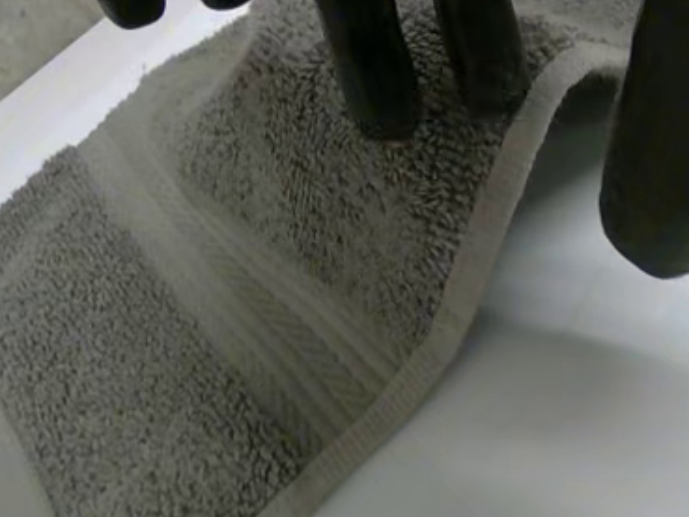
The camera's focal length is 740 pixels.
By how much does the camera's distance to the spot at column 17, row 19 exceed its distance to the spot at column 36, row 124? Answer: 8.2 cm
Determine whether the spot at column 118, row 71 is located at a distance greater than 100 cm from the camera. Answer: no
depth from camera for the spot at column 15, row 139 Answer: 50.2 cm
I want to know how far the spot at column 79, row 64 is from the camera. Answer: 55.6 cm
